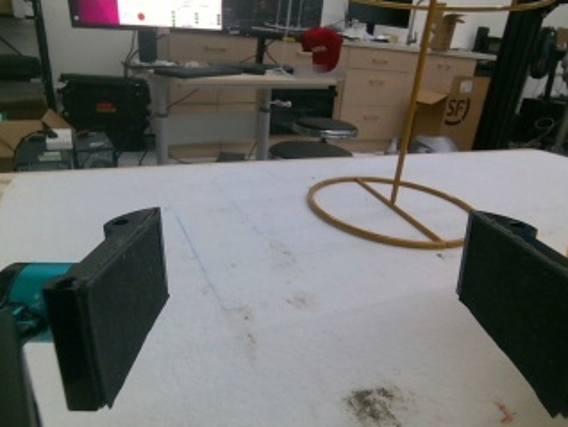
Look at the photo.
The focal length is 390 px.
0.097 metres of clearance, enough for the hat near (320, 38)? no
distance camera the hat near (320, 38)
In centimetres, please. 167.9
